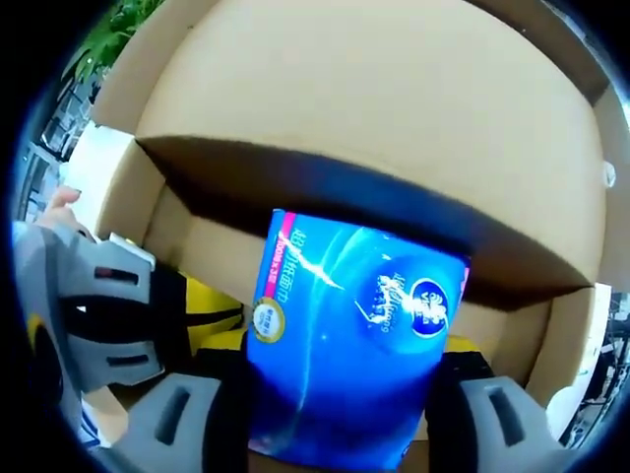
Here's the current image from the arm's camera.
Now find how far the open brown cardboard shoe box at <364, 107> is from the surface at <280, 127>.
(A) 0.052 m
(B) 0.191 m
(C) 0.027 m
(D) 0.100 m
C
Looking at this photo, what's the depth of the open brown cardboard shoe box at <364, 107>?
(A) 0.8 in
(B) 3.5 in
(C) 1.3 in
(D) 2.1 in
D
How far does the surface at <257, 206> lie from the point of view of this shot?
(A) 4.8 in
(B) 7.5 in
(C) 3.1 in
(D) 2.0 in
A
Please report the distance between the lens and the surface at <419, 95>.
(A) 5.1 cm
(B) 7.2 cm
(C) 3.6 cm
A
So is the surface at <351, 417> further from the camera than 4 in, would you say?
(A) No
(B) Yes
A
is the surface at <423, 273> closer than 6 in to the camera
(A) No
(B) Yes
B
